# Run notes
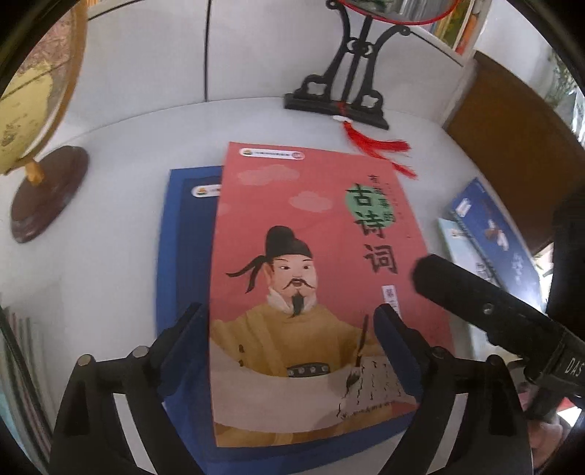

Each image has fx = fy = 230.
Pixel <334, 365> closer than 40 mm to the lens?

No.

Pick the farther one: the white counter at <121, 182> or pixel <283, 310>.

The white counter at <121, 182>.

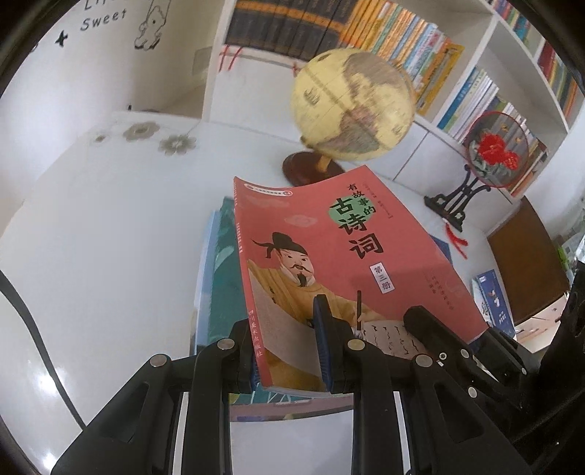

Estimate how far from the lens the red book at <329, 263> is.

167 mm.

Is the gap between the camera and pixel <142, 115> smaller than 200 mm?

No.

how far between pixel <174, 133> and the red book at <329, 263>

428 mm.

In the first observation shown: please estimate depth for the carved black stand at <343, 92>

251 mm.

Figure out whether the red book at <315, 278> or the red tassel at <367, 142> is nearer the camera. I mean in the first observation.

The red book.

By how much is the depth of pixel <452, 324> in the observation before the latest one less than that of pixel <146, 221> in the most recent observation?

116 mm.

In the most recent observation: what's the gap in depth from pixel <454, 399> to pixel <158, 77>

1243 mm.

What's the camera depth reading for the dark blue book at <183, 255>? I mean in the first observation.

130 mm.

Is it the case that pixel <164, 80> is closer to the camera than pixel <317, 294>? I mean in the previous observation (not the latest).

No.

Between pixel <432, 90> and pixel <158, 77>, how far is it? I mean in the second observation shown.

2048 mm.

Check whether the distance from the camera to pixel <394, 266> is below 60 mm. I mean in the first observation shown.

No.

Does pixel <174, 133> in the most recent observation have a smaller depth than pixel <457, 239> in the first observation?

No.

